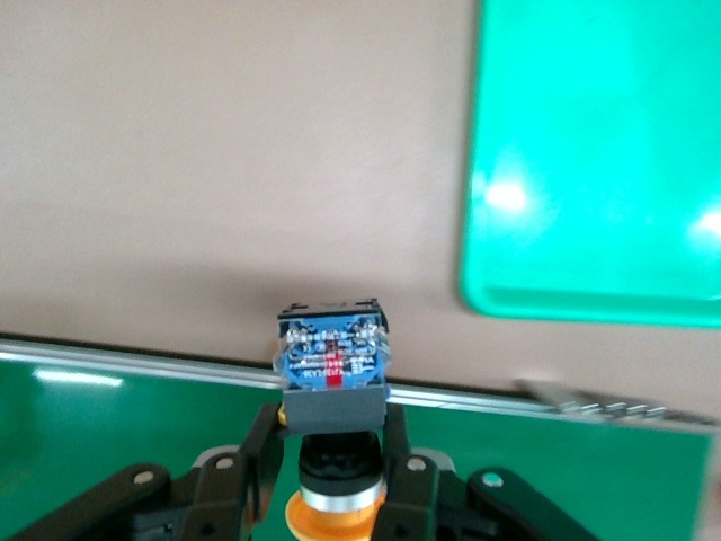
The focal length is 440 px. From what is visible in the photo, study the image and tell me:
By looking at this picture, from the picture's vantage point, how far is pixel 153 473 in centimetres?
11.1

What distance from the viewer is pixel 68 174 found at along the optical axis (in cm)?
32.7

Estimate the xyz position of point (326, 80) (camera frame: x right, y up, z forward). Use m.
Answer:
(-0.028, 0.143, 0.324)

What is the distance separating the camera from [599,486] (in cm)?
28.8

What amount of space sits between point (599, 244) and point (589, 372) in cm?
10.5

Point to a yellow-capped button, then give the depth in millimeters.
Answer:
[335,378], 136 millimeters

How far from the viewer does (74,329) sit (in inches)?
13.33

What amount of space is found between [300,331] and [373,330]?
0.02 meters

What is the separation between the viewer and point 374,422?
0.14m

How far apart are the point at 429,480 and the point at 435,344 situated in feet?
0.79

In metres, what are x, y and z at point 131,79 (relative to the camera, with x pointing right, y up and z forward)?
(-0.172, 0.143, 0.321)

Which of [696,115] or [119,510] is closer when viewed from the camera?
[119,510]

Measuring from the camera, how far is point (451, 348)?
34.8 centimetres

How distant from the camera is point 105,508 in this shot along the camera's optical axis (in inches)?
3.86

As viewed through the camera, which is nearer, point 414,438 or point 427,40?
point 414,438

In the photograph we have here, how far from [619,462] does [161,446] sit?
29.8 centimetres

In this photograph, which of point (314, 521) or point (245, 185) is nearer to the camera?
point (314, 521)

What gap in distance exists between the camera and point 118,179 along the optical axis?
32.9 centimetres
